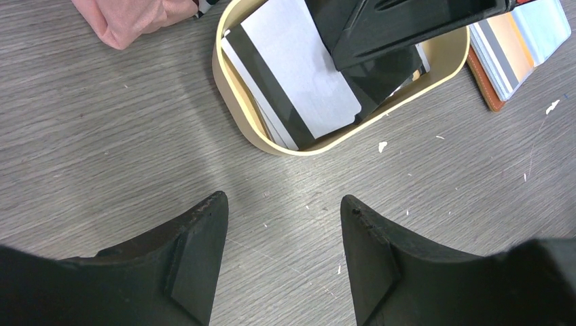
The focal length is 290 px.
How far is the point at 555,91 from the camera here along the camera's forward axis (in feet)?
1.07

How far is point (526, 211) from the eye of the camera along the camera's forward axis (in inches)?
12.10

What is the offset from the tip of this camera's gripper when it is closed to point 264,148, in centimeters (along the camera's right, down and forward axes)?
(-1.2, -2.8, 3.9)

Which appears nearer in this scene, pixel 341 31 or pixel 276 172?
pixel 341 31

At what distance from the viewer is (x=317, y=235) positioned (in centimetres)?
22.4

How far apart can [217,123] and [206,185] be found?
0.140 feet

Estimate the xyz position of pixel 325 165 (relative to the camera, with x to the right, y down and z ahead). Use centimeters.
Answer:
(2.9, 0.0, 22.7)

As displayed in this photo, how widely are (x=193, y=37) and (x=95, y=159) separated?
99 millimetres

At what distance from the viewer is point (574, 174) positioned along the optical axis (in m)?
0.34

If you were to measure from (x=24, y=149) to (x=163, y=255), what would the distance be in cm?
15.1

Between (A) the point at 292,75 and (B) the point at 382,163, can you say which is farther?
(B) the point at 382,163

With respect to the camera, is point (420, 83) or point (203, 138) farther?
point (420, 83)

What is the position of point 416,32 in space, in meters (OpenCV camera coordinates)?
(0.065, -0.067, 0.148)

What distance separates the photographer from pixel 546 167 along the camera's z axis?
12.55 inches

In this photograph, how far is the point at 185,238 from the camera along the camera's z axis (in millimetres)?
88

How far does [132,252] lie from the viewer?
73 mm

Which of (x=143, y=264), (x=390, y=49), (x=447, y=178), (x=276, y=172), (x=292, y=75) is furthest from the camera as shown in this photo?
(x=447, y=178)

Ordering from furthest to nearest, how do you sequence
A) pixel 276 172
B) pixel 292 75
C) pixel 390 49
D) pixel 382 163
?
pixel 382 163, pixel 276 172, pixel 292 75, pixel 390 49

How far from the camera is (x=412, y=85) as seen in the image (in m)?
0.23

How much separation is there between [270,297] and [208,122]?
131mm

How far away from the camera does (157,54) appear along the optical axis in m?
0.19

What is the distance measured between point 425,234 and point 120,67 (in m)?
0.27

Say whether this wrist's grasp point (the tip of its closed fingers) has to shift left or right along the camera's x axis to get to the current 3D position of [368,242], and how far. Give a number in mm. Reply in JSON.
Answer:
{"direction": "right", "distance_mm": 29}

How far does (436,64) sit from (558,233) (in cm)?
25.5

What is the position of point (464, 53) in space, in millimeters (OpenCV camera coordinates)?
(133, -83, 218)

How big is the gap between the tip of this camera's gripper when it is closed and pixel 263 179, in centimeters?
6.3

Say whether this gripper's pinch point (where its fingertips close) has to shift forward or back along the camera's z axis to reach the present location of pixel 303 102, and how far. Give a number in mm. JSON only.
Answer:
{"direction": "forward", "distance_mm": 31}
